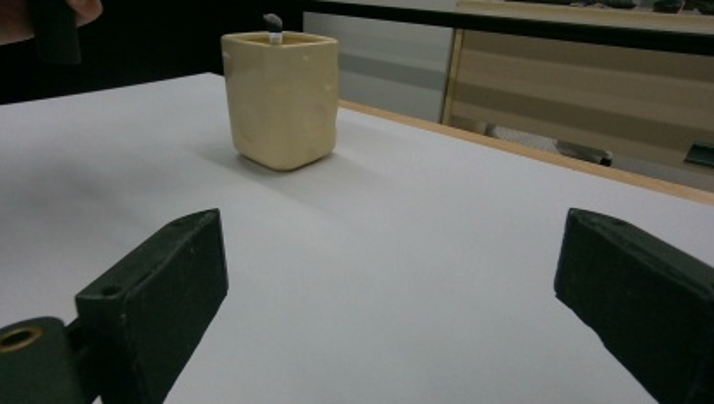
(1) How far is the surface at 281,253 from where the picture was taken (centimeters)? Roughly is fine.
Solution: The surface at 281,253 sits about 24 cm away.
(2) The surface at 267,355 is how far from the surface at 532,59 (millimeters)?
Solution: Estimated: 1405 mm.
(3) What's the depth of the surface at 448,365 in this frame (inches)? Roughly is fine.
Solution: Estimated at 7 in.
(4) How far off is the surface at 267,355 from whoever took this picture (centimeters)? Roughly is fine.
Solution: It's roughly 17 cm from the lens.
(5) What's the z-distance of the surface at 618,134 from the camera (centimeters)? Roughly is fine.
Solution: Looks like 123 cm.
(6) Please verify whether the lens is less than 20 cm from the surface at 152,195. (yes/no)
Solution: no
